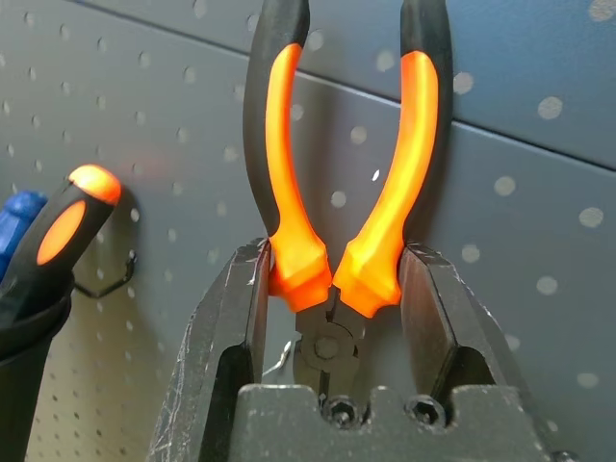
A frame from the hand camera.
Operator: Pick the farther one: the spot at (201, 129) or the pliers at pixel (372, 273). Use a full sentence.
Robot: Checking the spot at (201, 129) against the pliers at pixel (372, 273), the farther from the camera turns out to be the spot at (201, 129).
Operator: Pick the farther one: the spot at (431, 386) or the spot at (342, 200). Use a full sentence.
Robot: Checking the spot at (431, 386) against the spot at (342, 200), the farther from the camera turns out to be the spot at (342, 200).
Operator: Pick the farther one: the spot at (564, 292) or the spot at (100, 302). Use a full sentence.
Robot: Checking the spot at (564, 292) against the spot at (100, 302), the farther from the camera turns out to be the spot at (100, 302).
